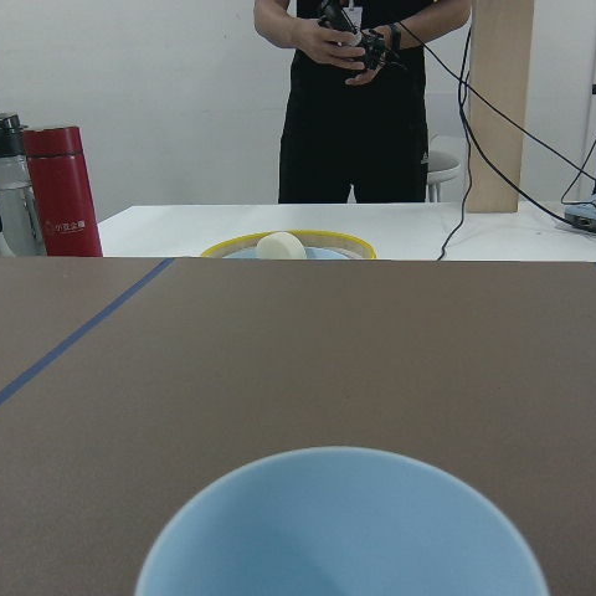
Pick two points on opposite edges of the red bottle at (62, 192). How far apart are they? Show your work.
Actual span ≈ 6.2 cm
Endpoints: (35, 197), (90, 187)
Span in pixels = √((90 - 35)² + (197 - 187)²) = 56 px
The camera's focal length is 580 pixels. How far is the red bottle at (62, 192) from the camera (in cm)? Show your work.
Depth = focal length · actual span / span in pixels = 580 · 6.2 / 56 = 64.2 cm
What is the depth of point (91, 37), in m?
2.342
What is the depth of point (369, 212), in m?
1.152
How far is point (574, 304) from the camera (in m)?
0.428
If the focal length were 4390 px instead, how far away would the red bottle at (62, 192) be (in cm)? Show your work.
Depth = focal length · actual span / span in pixels = 4390 · 6.2 / 56 = 486.0 cm
